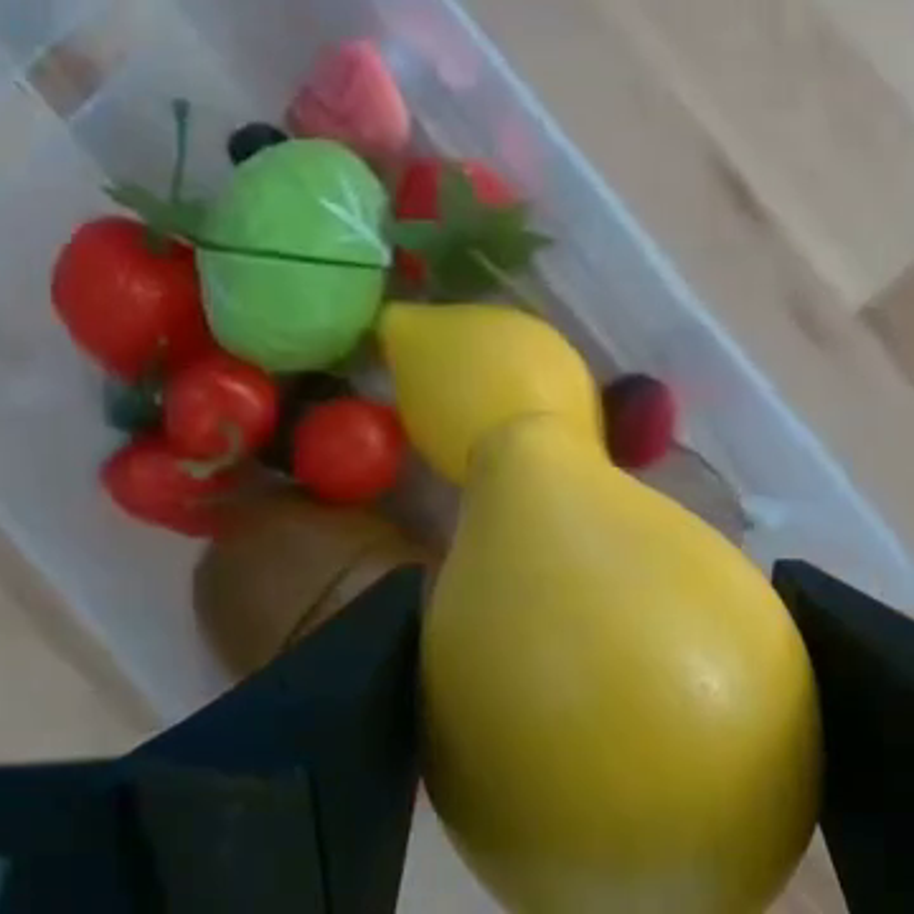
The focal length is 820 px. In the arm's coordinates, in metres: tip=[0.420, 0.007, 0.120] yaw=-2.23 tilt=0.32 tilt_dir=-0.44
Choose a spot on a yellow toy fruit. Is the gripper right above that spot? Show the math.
Yellow toy fruit: pixel (610, 684)
Where the gripper would land: (607, 601)
Error right in the picture ≈ 0.001 m
Error up in the picture ≈ -0.001 m
Picture right, in the arm's axes = (cos(yaw), sin(yaw)) = (cos(-2.23), sin(-2.23)) = (-0.612, -0.790)
Picture up, in the arm's axes = (-sin(yaw), cos(yaw)) = (0.790, -0.612)
Move = error right × picture right + error up × picture up = 0.001 × (-0.612, -0.790) + (-0.001) × (0.790, -0.612) = (-0.001, 0.000) m
New position = tip + move = (0.420, 0.007) + (-0.001, 0.000) = (0.419, 0.007) m
Distance to move = √((-0.001)² + 0.000²) = 0.001 m
Lined up (within 0.02 m)? 0.001 < 0.02, so yes
